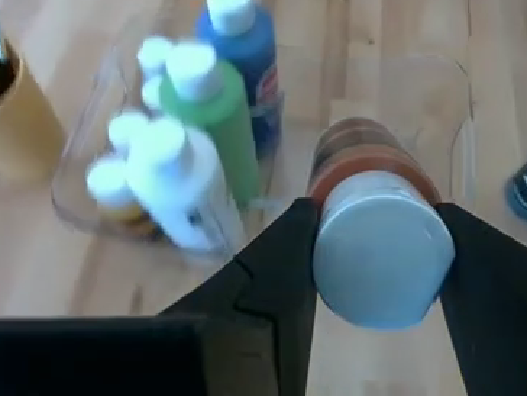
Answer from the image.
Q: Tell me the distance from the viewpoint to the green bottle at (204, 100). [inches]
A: Roughly 10.4 inches.
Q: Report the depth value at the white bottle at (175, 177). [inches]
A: Roughly 9.2 inches.
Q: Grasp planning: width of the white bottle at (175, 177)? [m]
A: Roughly 0.044 meters.
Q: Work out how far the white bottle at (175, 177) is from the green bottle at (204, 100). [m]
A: Roughly 0.051 meters.
